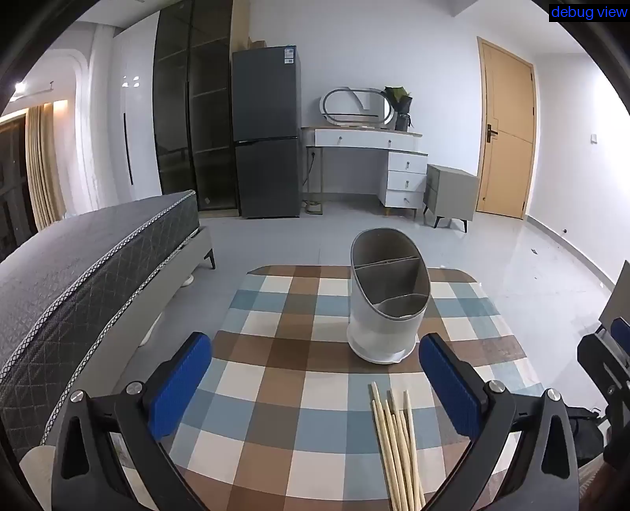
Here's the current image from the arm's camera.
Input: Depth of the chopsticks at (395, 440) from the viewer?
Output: The depth is 0.233 meters.
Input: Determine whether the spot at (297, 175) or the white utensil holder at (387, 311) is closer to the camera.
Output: Should be the white utensil holder at (387, 311).
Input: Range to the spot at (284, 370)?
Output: The depth is 0.343 meters.
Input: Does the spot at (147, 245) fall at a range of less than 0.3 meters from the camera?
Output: nope
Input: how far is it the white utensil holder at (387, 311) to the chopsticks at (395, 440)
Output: About 0.173 meters apart.
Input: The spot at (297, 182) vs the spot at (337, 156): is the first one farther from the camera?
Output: nope
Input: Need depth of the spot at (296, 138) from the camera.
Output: The spot at (296, 138) sits about 1.575 meters away.
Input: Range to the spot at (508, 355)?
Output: About 0.320 meters from the camera.
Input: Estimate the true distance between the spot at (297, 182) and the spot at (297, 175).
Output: Approximately 0.057 meters.
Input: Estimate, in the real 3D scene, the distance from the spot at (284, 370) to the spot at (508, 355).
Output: My estimate is 0.404 meters.
